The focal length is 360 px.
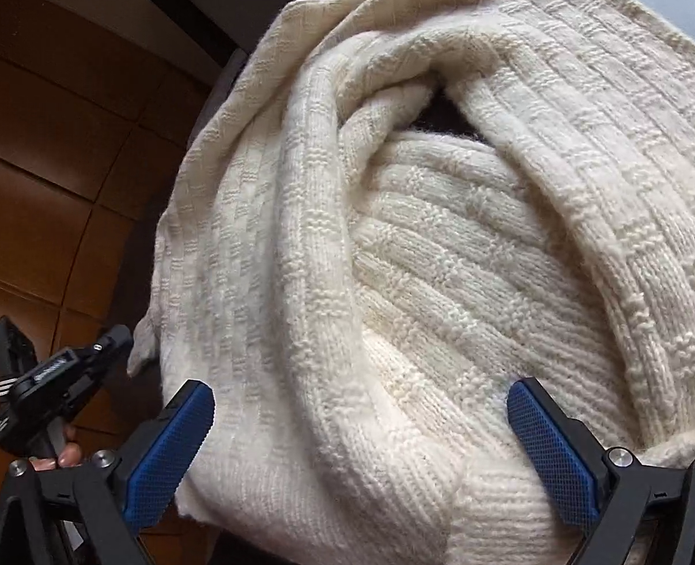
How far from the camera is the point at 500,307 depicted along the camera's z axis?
0.117m

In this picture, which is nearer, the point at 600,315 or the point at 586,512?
the point at 586,512

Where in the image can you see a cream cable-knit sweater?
(475, 247)

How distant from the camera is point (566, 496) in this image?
66mm

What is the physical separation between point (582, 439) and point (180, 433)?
108mm

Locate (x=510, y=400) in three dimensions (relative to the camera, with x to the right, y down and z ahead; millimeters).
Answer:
(52, 38, 100)

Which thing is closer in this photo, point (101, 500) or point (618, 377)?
point (101, 500)

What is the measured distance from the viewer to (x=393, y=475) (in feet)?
0.317

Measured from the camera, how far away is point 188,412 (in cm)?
8.8

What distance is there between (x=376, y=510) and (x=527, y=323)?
0.264ft

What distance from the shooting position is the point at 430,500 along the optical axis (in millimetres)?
90

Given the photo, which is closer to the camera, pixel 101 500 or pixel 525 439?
pixel 101 500

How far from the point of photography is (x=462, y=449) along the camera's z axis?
0.100 m

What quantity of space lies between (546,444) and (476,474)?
2.4cm

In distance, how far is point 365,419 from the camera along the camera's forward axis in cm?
10.8

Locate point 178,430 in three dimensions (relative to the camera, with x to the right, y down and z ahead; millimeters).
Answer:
(-46, 40, 82)

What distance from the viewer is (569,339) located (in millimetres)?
97
